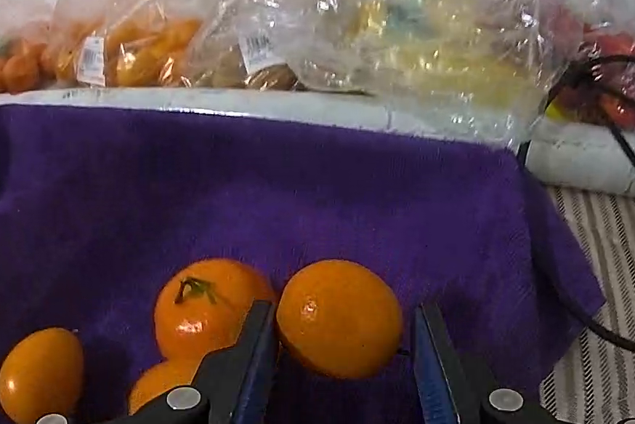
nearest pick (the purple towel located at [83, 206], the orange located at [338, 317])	The orange.
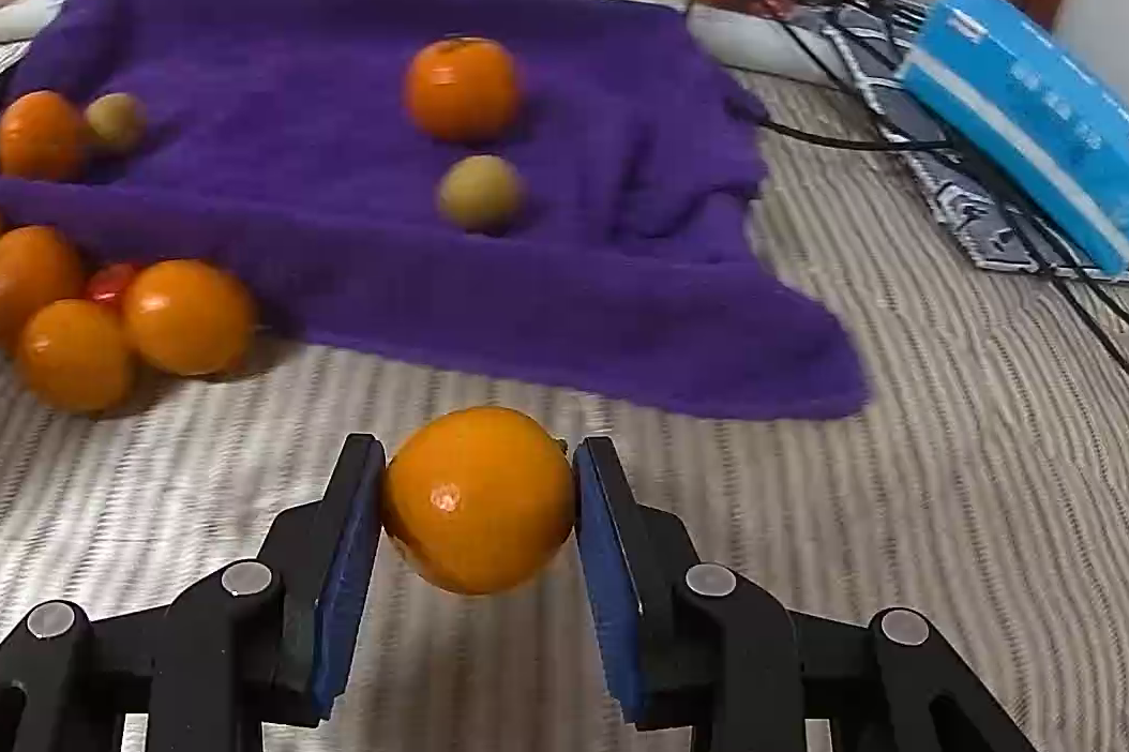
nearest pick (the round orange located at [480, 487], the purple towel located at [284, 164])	The round orange.
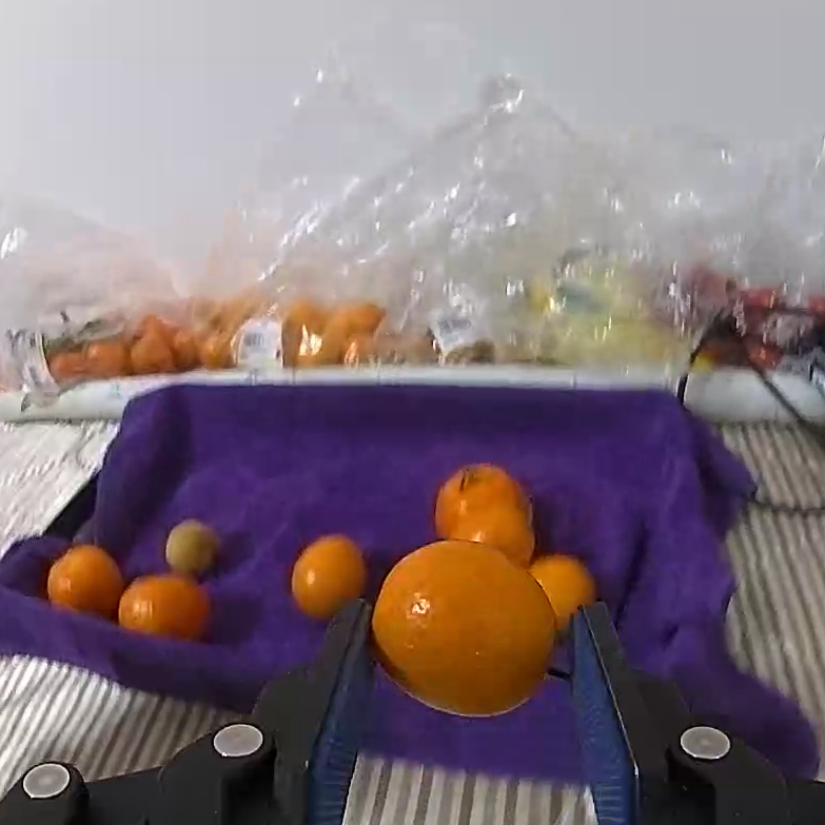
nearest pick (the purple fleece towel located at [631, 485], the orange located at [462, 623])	The orange.
